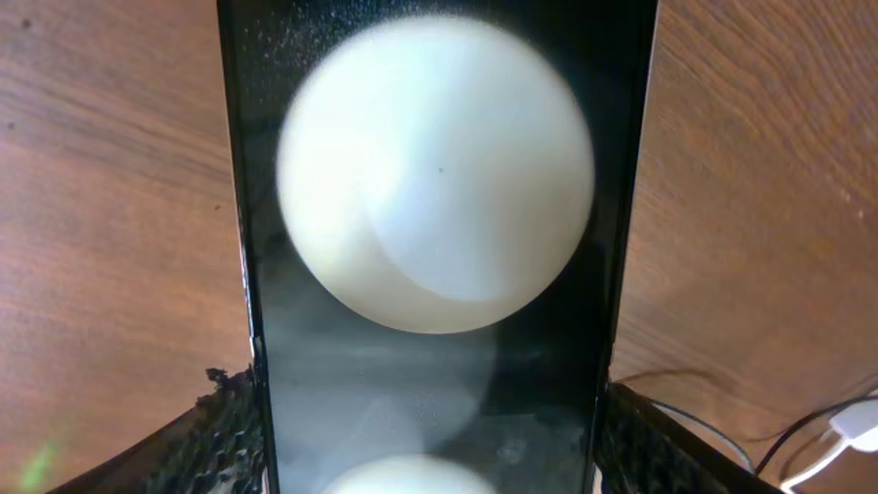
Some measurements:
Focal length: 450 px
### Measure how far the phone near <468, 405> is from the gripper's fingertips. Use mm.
I'd put it at 11 mm.

